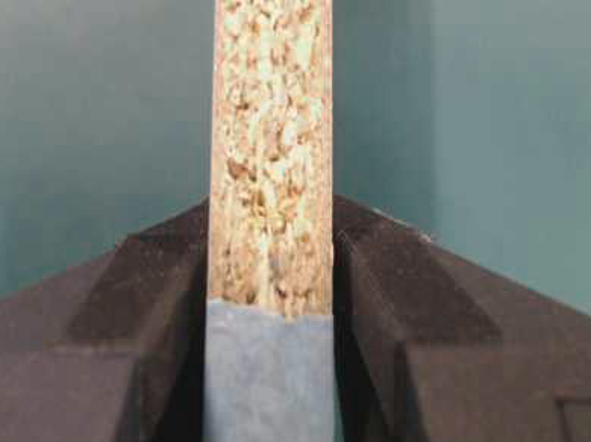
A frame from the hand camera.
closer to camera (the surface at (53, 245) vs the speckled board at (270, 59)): The speckled board at (270, 59)
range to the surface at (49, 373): 8.0 centimetres
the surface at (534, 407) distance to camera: 7.9 centimetres
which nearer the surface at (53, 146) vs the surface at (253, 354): The surface at (253, 354)
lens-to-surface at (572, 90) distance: 18.9 centimetres
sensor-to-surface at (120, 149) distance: 18.3 centimetres
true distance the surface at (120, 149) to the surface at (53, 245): 2.2 centimetres
